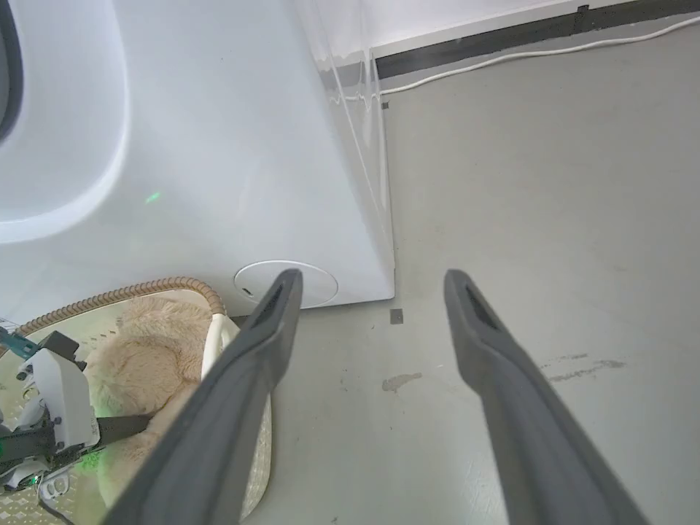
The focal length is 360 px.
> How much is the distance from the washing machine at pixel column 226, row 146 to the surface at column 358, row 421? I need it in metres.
I get 0.307 metres.
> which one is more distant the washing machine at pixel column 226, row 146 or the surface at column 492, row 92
Farther: the surface at column 492, row 92
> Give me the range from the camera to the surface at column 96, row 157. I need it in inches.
Approximately 10.6 inches.
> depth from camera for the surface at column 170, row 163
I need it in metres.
The depth is 0.253 metres.
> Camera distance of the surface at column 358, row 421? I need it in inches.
It's 15.4 inches away.
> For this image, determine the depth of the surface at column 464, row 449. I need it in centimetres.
Roughly 34.9 centimetres.
